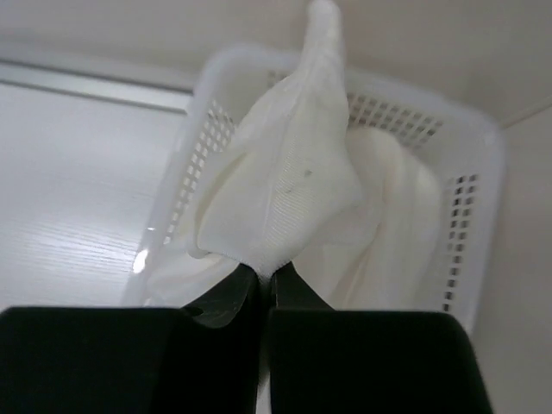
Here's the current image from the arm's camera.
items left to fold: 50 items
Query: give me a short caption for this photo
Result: gripper holding white cloth above a basket
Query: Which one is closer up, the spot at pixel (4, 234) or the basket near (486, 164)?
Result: The basket near (486, 164).
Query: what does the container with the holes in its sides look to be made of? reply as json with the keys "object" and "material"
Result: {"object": "container", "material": "plastic"}
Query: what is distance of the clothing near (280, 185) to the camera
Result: 134 millimeters.
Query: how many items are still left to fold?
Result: 50 items
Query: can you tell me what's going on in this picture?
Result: a dark gripper is holding a piece of white fabric over a white plastic basket with more white fabric in it.
